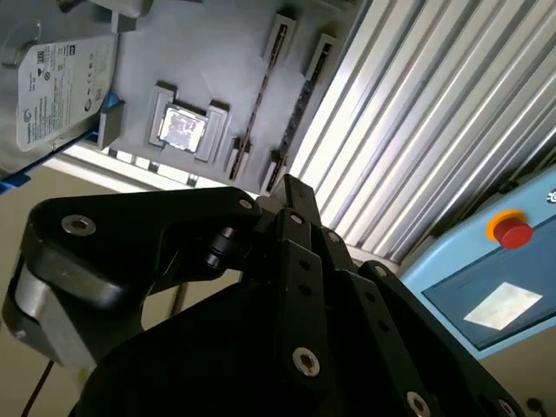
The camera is 12.1 inches above the table.
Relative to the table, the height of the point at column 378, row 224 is 0.0 inches.
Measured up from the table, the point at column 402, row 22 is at 0.0 inches.
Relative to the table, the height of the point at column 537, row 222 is 1.9 inches.
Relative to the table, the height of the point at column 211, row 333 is 10.3 inches.
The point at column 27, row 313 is 10.0 inches above the table.
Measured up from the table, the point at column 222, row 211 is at 8.6 inches.
